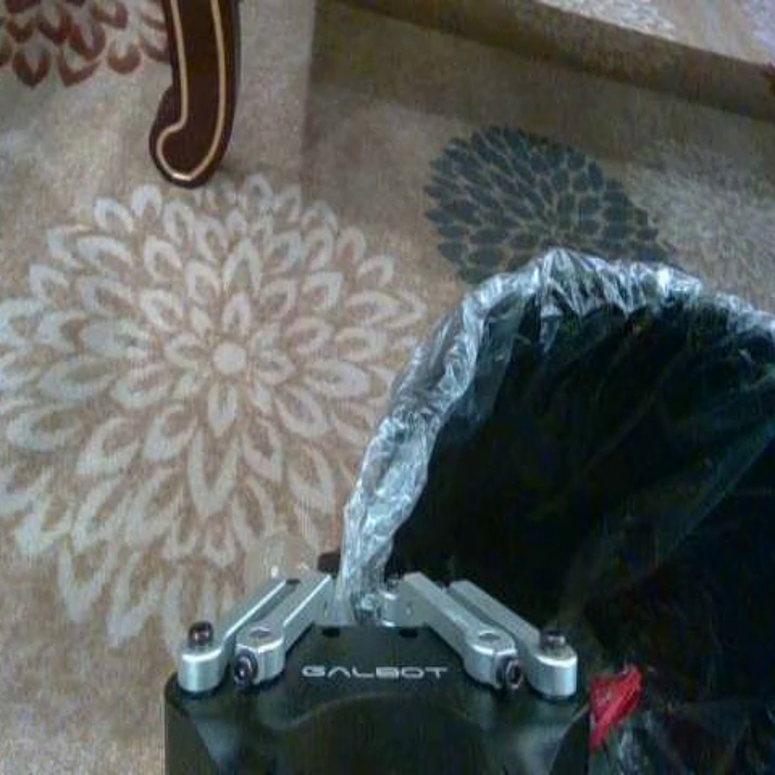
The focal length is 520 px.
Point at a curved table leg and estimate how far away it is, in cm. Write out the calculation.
Location: (196, 91)
Endpoints: (170, 89), (236, 96)
Apparent size = √((236 - 170)² + (96 - 89)²) = 66 px
Actual size ≈ 6.8 cm
Distance = focal length × actual size / apparent size = 520 × 6.8 / 66 = 53.6 cm
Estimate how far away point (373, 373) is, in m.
0.532
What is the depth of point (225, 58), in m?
0.521
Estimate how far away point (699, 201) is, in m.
0.812
